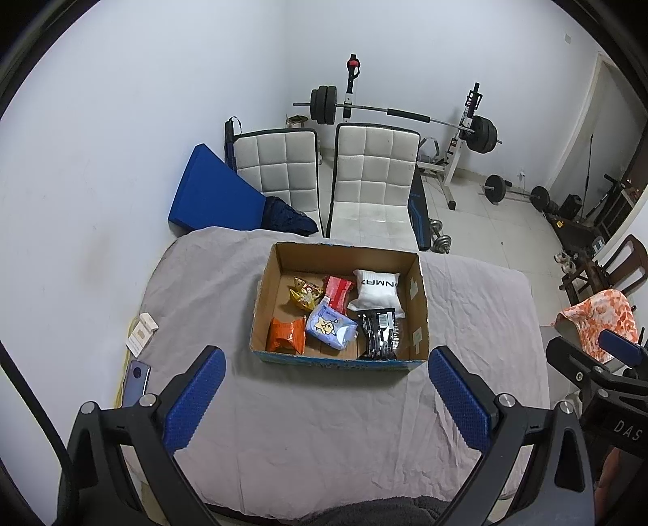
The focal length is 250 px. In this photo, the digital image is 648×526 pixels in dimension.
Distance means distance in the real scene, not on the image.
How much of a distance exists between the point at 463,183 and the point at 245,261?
243.9cm

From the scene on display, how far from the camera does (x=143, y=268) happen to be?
55.6cm

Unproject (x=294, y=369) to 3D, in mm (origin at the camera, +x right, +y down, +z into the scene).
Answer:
(-66, 203, 501)

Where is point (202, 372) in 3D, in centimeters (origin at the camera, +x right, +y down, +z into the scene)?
(-5.1, 4.0, 8.8)

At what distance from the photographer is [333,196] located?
4.095ft

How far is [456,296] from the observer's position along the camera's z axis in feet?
2.00

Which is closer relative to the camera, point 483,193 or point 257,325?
point 257,325

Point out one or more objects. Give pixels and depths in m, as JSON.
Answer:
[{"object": "table", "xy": [324, 425], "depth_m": 0.437}, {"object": "cardboard box", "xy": [421, 300], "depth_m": 0.502}]

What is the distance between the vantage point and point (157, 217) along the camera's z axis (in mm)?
593

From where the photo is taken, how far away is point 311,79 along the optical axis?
5.316 ft

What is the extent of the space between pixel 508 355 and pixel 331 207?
103.1cm

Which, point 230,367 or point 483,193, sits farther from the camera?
point 483,193

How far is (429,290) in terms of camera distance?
620 millimetres

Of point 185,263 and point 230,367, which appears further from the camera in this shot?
point 185,263

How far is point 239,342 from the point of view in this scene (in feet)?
1.73

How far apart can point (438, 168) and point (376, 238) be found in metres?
1.52

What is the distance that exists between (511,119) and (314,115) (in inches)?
74.67

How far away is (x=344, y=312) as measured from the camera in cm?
56.0
